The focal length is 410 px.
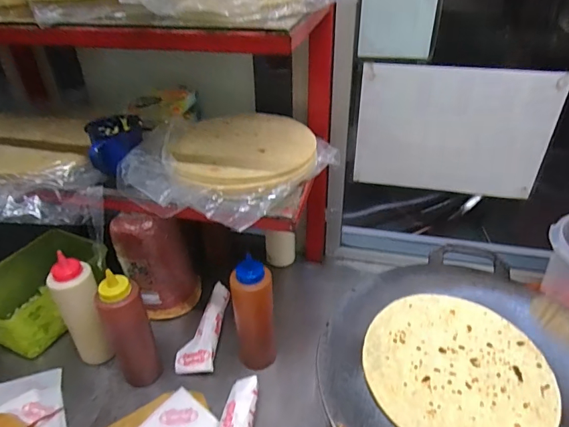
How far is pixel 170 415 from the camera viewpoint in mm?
596

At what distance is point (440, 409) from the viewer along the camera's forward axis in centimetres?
44.3

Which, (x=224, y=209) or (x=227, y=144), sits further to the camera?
(x=227, y=144)

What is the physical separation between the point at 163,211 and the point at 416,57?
441 mm

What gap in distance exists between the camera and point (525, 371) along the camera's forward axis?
47.3 cm

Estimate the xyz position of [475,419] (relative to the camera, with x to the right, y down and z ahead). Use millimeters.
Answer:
(201, 217, 434)

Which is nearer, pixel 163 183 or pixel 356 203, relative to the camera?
pixel 163 183

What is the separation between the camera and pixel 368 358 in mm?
493

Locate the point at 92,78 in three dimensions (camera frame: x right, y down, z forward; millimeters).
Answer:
(-386, -271, 828)

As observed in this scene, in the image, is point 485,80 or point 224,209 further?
point 485,80

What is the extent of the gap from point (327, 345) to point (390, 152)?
374mm

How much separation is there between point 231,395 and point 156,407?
115 millimetres

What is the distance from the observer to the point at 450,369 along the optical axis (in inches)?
18.99

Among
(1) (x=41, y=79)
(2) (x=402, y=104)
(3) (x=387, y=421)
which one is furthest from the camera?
(1) (x=41, y=79)

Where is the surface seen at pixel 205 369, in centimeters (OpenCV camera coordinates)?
(-12.4, 24.3, 64.4)

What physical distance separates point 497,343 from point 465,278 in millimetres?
106

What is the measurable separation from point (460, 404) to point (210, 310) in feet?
1.417

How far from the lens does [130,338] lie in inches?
23.64

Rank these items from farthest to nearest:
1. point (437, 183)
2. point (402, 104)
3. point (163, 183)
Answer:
point (437, 183), point (402, 104), point (163, 183)

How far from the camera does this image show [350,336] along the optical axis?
513 mm

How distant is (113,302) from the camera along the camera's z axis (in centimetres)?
56.3

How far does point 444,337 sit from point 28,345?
655mm

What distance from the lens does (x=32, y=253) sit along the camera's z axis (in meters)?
0.795
